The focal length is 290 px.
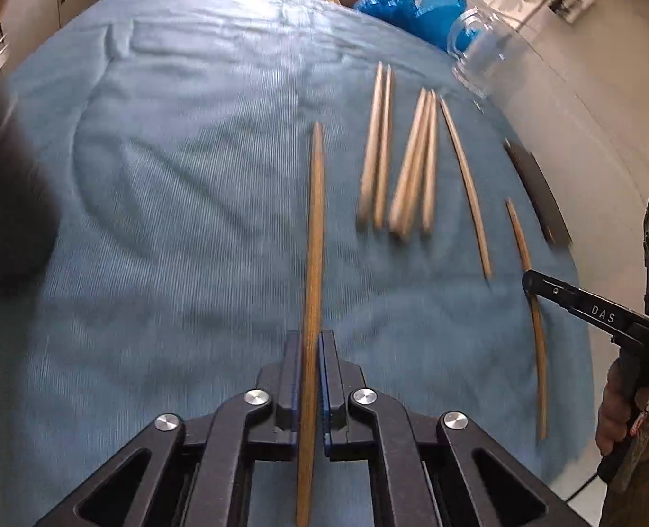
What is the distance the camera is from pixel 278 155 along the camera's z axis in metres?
0.172

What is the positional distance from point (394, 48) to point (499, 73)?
0.674ft

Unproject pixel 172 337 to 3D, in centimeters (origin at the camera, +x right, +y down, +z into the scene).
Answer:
(-6.5, 3.2, 11.1)

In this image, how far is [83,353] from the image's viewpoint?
90 mm

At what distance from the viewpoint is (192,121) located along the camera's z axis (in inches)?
6.24

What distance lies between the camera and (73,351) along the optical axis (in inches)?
3.46

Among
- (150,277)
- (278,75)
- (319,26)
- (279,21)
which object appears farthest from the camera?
(319,26)

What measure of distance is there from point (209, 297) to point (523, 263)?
27.3 centimetres

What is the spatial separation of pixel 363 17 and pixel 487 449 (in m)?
0.576

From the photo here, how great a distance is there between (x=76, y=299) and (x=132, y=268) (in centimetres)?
3.3

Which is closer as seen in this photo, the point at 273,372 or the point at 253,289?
the point at 273,372

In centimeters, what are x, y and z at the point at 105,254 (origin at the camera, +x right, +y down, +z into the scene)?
(-10.4, -0.4, 11.1)

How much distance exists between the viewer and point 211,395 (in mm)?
107

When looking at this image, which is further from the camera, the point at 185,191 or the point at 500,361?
the point at 500,361

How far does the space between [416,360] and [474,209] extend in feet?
0.492

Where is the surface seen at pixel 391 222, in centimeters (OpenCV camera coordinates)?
(4.2, -2.6, 17.7)

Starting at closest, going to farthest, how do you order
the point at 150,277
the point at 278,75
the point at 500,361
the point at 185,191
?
the point at 150,277 < the point at 185,191 < the point at 500,361 < the point at 278,75

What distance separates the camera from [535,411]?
17.4cm

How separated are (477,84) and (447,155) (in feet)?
0.975

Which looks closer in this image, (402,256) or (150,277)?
(150,277)

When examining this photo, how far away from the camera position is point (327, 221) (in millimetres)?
165

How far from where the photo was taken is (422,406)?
141mm

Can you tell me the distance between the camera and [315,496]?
0.102m
